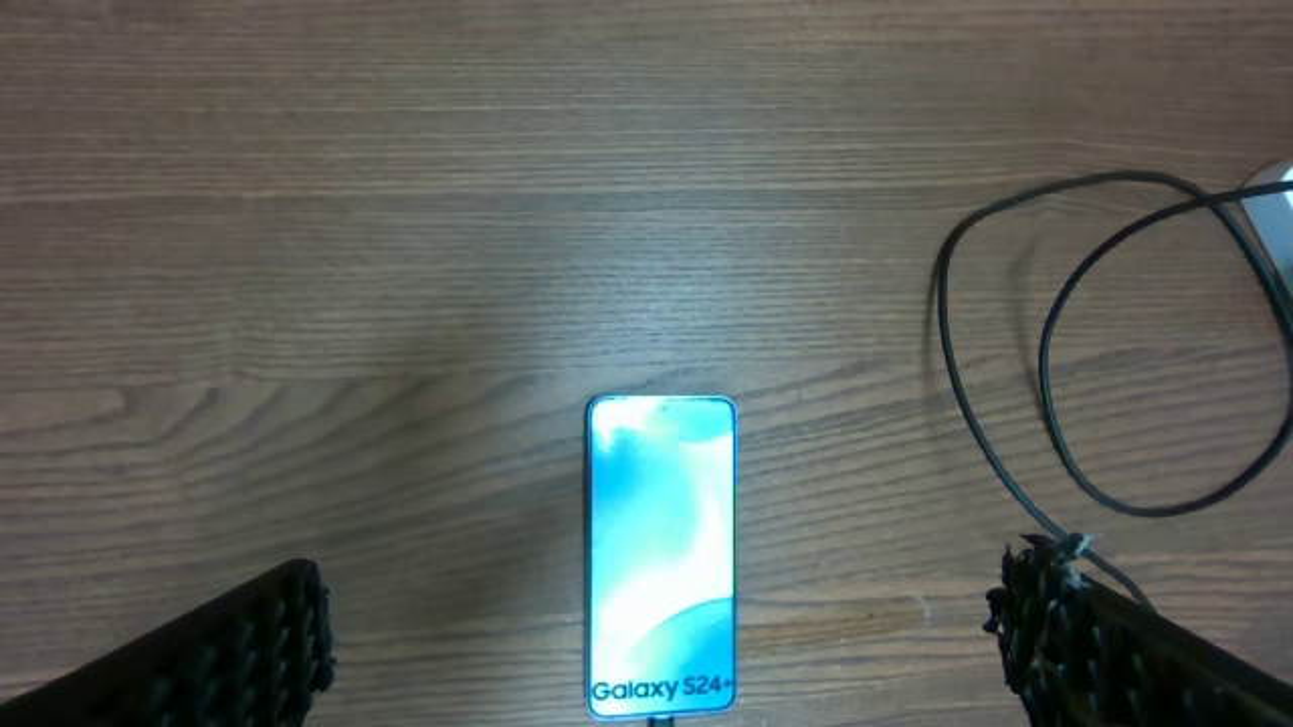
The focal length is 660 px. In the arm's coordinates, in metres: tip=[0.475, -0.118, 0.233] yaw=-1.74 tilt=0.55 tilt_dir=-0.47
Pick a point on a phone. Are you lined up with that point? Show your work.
Phone: pixel (661, 437)
Going straight down, the gripper lands at: (561, 461)
Offset right in the picture ≈ 0.048 m
Offset up in the picture ≈ 0.013 m
Picture right, in the arm's axes = (cos(yaw), sin(yaw)) = (cos(-1.74), sin(-1.74)) = (-0.168, -0.986)
Picture up, in the arm's axes = (-sin(yaw), cos(yaw)) = (0.986, -0.168)
Move = offset right · picture right + offset up · picture up = 0.048 · (-0.168, -0.986) + 0.013 · (0.986, -0.168) = (0.005, -0.050) m
Target = tip + move = (0.475, -0.118) + (0.005, -0.050) = (0.480, -0.168) m
Distance to move = √(0.005² + (-0.050)²) = 0.050 m
Lined up (within 0.02 m)? 0.050 ≥ 0.02, so no
